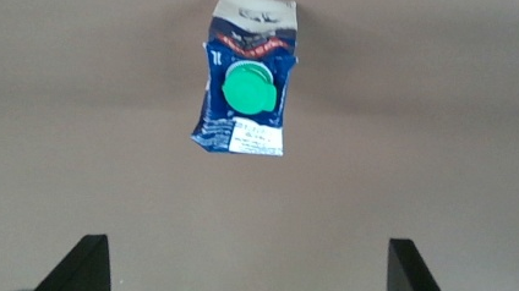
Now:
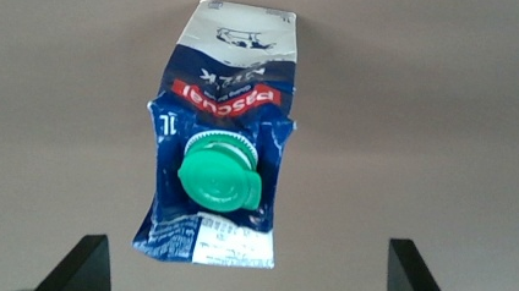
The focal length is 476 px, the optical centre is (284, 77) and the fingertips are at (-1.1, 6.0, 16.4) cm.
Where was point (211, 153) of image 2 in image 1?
[244, 73]
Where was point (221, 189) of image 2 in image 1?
[250, 97]
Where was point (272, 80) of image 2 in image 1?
[281, 36]
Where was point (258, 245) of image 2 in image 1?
[273, 137]
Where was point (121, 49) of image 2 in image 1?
[161, 28]
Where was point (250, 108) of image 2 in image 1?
[267, 51]
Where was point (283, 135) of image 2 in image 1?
[289, 65]
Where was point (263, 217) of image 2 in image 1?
[277, 118]
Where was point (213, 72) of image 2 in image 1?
[239, 34]
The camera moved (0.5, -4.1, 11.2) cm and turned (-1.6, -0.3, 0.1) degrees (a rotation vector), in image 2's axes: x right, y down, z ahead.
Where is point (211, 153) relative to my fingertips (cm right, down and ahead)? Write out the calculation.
In image 1: (244, 73)
Lens distortion: small
With the camera's turn undone = (244, 73) rotated by (1.6, 0.3, -0.1) degrees = (246, 60)
Disparity in y = 60 - 153 = -93 px
Pixels from centre = 60 - 77 = -17 px
Depth = (focal length × move down - pixels from centre × move ahead) / disparity = (476 × (-4.1) - (-17) × 11.2) / (-93) = (-1951.6 - (-190.4)) / (-93) = -1761.2 / (-93) = 18.9 cm
Right of the camera = (x - centre x) × depth / focal length = (211 - 284) × 18.9 / 476 = -2.9 cm
Down from the camera = (y - centre y) × depth / focal length = (153 - 77) × 18.9 / 476 = 3.0 cm
From the fingertips = (right, down, depth) - fingertips = (-2.9, 3.0, 18.9) - (-1.1, 6.0, 16.4) = (-1.8, -3.0, 2.5) cm
If I closed now, would that point be between the fingertips? no
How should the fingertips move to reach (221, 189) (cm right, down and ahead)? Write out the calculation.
In image 1: (250, 97)
Lens distortion: small
With the camera's turn undone = (250, 97) rotated by (1.6, 0.3, -0.1) degrees = (253, 84)
Disparity in y = 84 - 189 = -105 px
Pixels from centre = 84 - 77 = 7 px
Depth = (focal length × move down - pixels from centre × move ahead) / disparity = (476 × (-4.1) - 7 × 11.2) / (-105) = (-1951.6 - 78.4) / (-105) = -2030 / (-105) = 19.3 cm
Right of the camera = (x - centre x) × depth / focal length = (221 - 284) × 19.3 / 476 = -2.6 cm
Down from the camera = (y - centre y) × depth / focal length = (189 - 77) × 19.3 / 476 = 4.5 cm
From the fingertips = (right, down, depth) - fingertips = (-2.6, 4.5, 19.3) - (-1.1, 6.0, 16.4) = (-1.5, -1.5, 2.9) cm
If I closed now, would that point be between the fingertips? no
